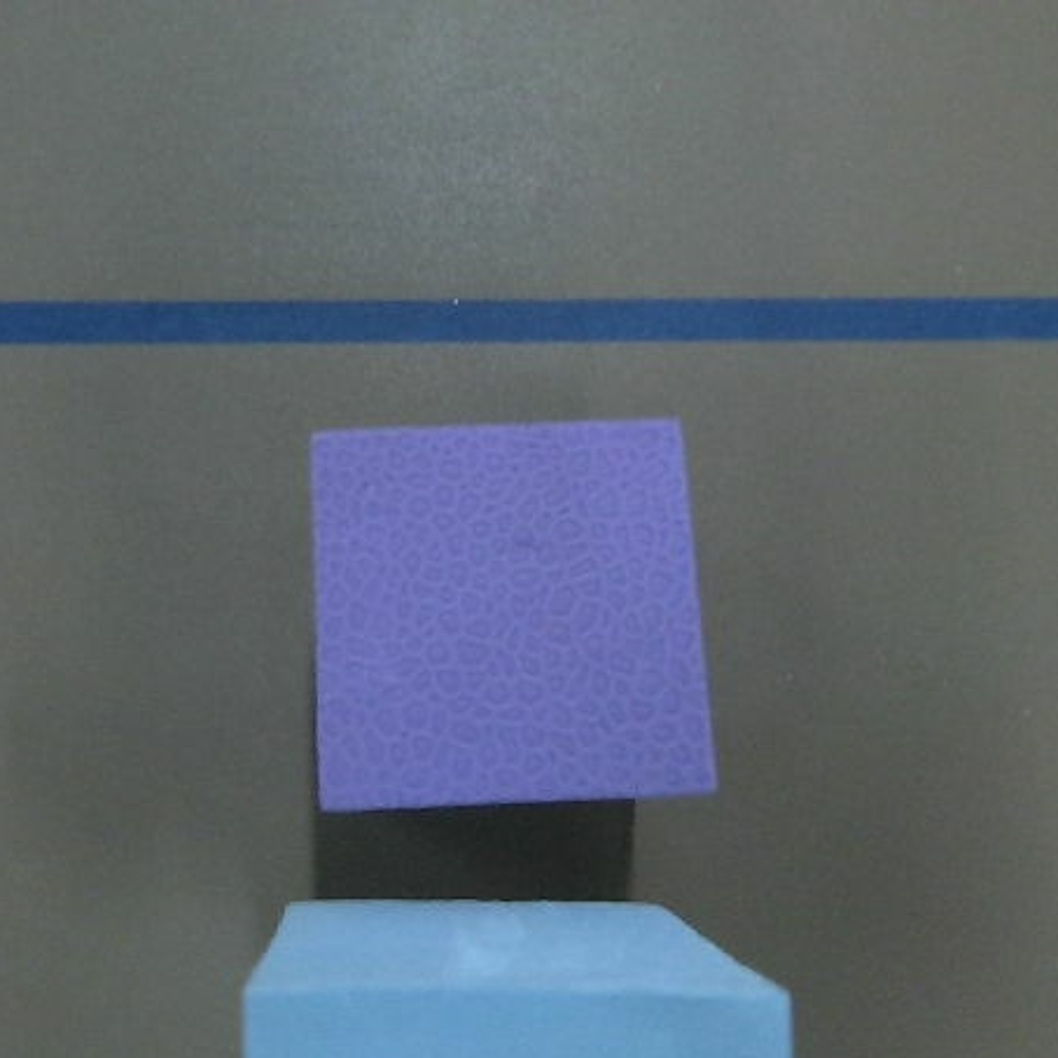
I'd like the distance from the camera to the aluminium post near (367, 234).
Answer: Not in frame
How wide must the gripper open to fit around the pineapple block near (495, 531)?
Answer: Can't see any pineapple block
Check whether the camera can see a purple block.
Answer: Yes
